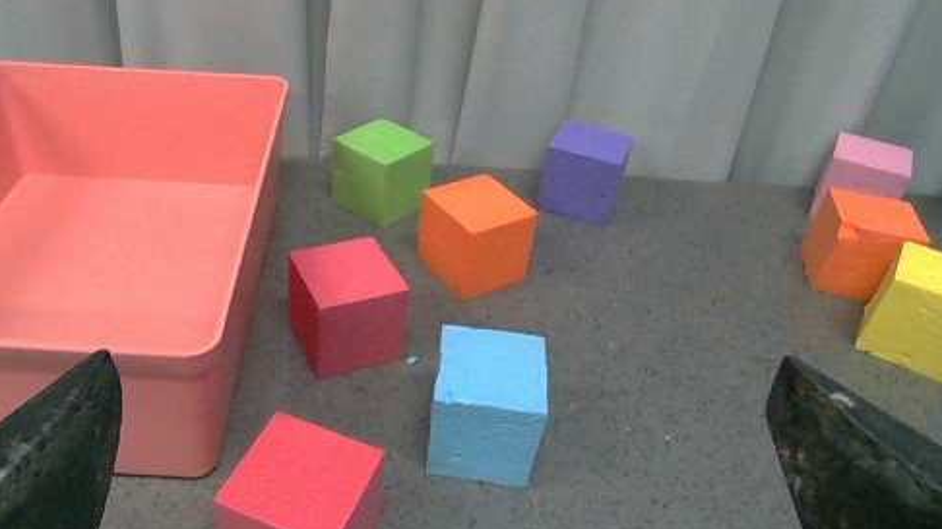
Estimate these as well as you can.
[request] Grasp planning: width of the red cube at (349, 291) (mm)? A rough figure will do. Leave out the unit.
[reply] 79
